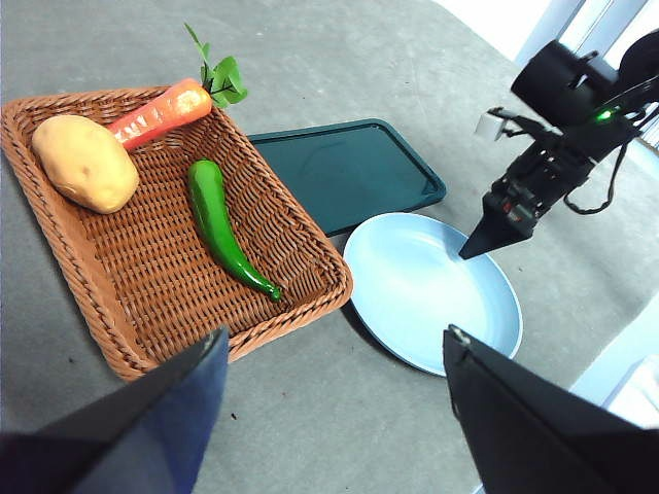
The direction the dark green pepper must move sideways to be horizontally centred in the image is right.
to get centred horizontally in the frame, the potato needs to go right.
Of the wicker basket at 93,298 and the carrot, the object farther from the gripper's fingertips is the carrot.
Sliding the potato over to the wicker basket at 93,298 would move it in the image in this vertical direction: down.
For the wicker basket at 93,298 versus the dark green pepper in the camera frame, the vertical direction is down.
